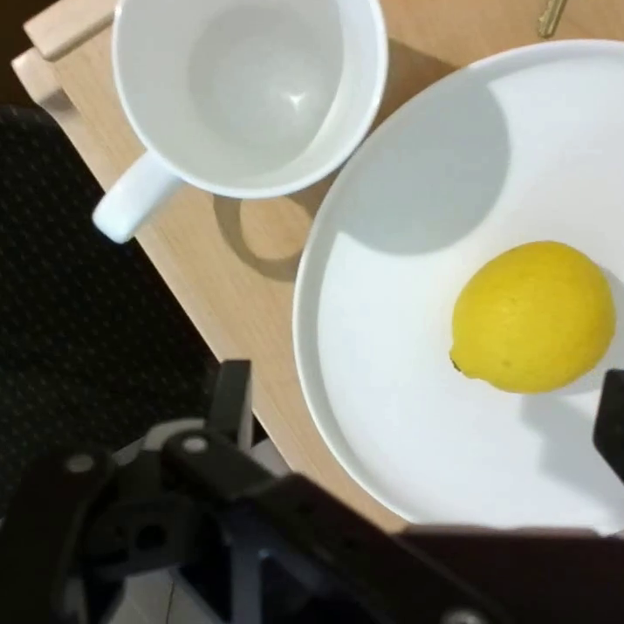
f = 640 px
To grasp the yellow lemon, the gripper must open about 70 millimetres.
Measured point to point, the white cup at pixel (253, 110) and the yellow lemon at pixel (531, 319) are 160 millimetres apart.
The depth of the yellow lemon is 279 millimetres.
